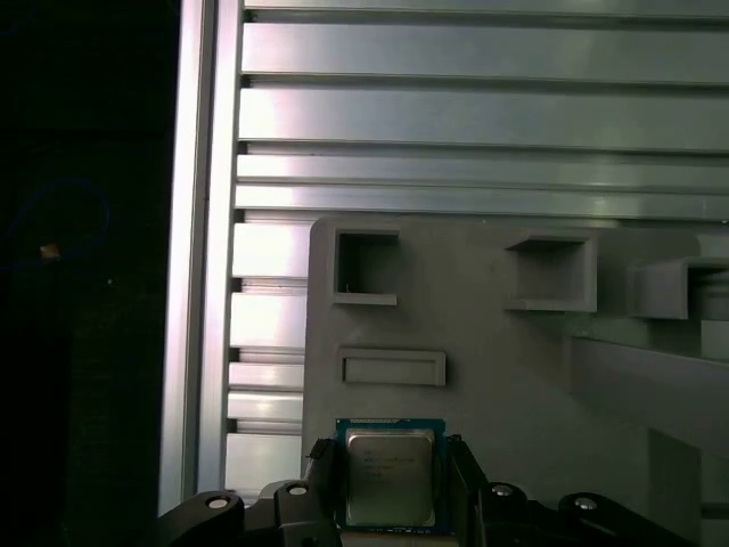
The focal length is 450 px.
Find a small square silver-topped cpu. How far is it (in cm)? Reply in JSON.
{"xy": [391, 489], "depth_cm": 14.4}
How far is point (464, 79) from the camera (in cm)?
26.2
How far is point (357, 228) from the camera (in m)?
0.21
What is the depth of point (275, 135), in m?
0.26
